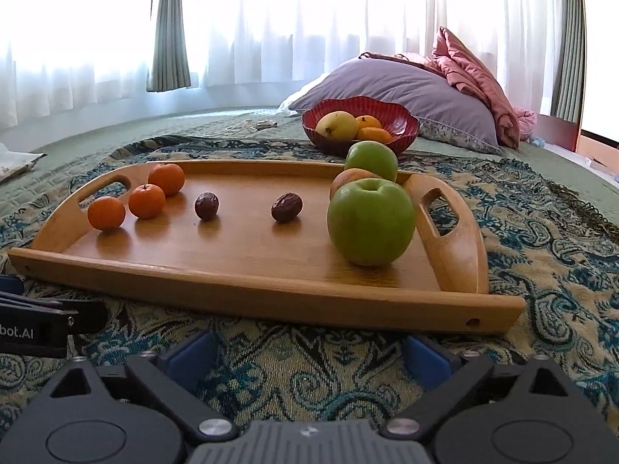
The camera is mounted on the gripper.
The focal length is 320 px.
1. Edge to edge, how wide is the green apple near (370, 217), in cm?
5.4
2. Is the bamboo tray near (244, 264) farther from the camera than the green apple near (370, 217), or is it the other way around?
bamboo tray
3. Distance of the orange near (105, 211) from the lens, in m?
0.229
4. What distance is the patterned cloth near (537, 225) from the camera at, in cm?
28.3
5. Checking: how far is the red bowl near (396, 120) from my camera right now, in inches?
22.3
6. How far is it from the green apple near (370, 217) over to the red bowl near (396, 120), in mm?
475
